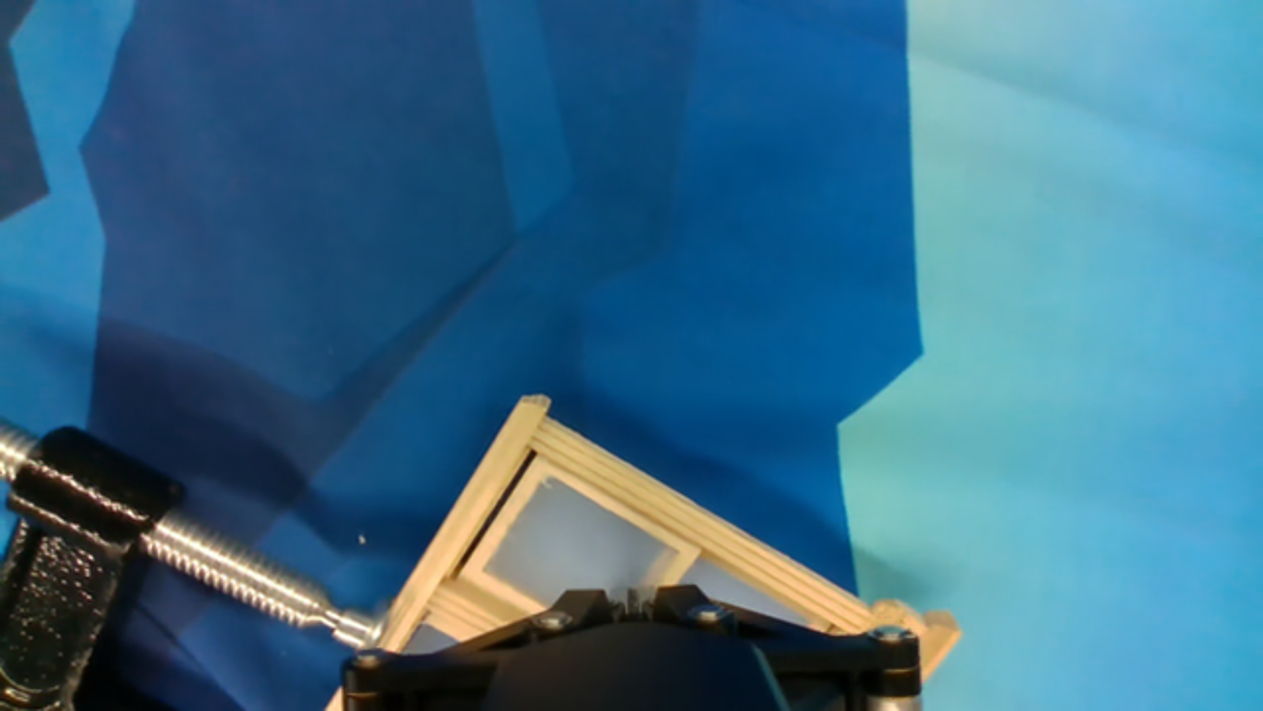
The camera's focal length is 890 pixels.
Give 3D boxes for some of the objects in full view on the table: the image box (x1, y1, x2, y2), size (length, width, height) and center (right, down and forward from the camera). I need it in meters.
1. wooden window frame: [379, 395, 961, 677]; [0.171, 0.079, 0.020]; [0.012, 0.051, 0.270] m

